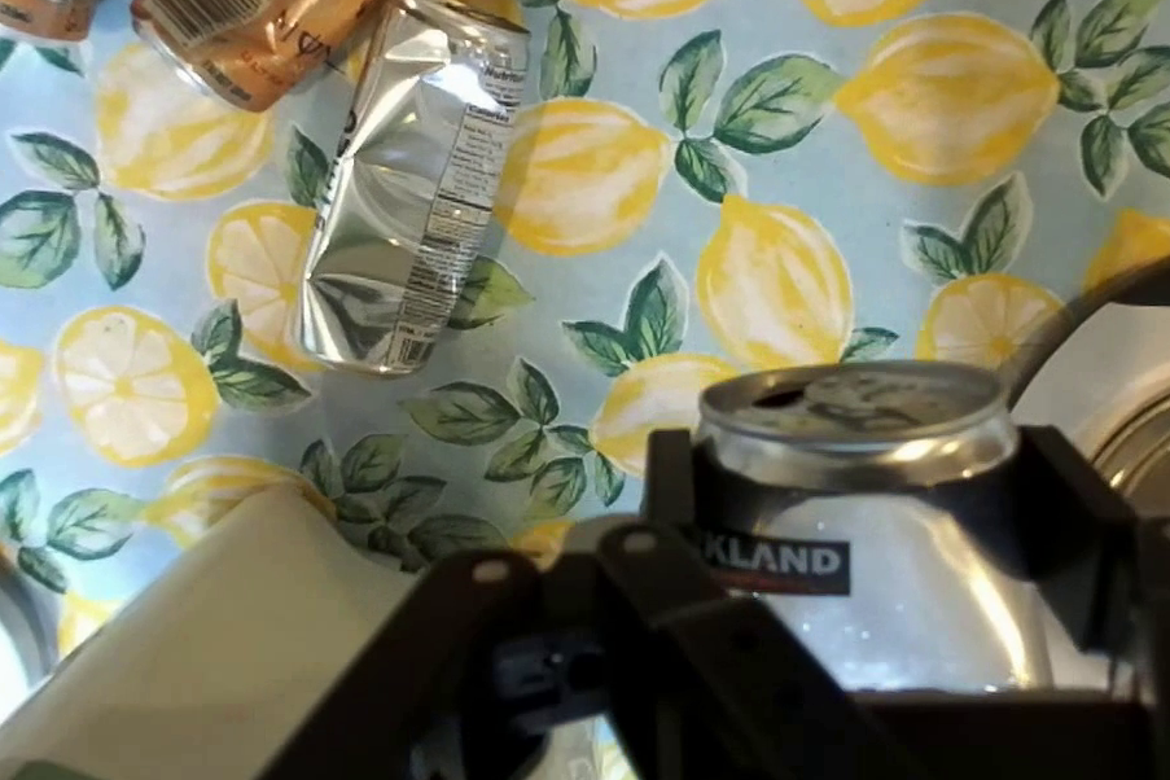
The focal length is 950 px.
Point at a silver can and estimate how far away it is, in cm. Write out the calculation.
Location: (428, 126)
Opposite edges: (355, 370), (467, 8)
Span in pixels = sqrt((467 - 355)^2 + (370 - 8)^2) = 379 px
Physical span: about 15.1 cm
Distance = focal length * physical span / span in pixels = 950 * 15.1 / 379 = 37.8 cm
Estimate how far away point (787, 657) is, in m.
0.093
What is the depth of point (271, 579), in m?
0.398
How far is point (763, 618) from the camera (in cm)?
9.9
